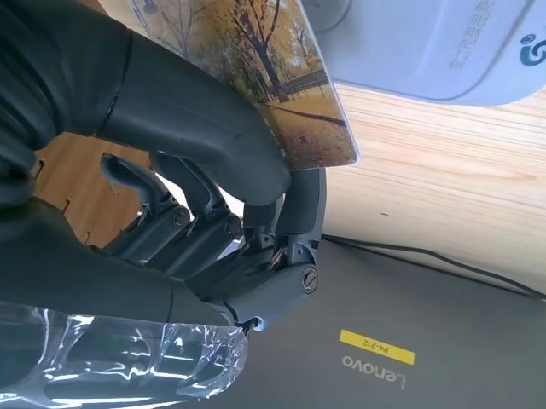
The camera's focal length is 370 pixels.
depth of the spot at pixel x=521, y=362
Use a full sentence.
From where the picture was taken, the spot at pixel x=521, y=362 is about 34.3 centimeters away.
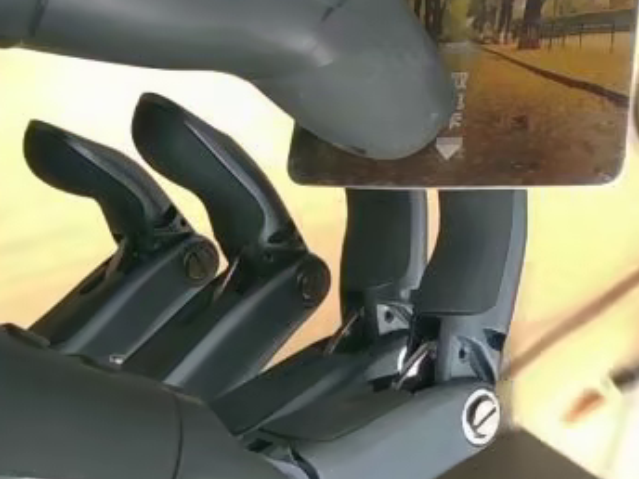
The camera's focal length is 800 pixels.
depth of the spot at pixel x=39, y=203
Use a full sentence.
From where the picture was taken, the spot at pixel x=39, y=203 is about 35.1 centimeters away.
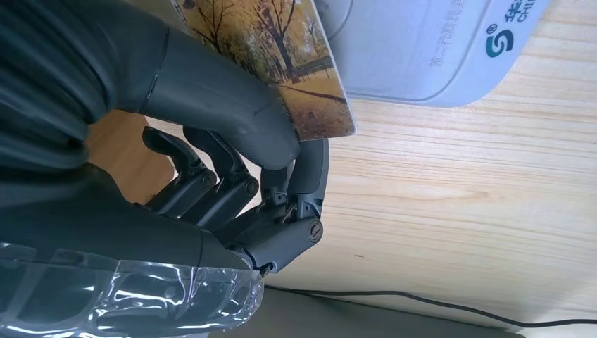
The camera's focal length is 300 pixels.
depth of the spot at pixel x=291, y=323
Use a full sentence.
From where the picture was taken, the spot at pixel x=291, y=323 is about 35.5 centimeters away.
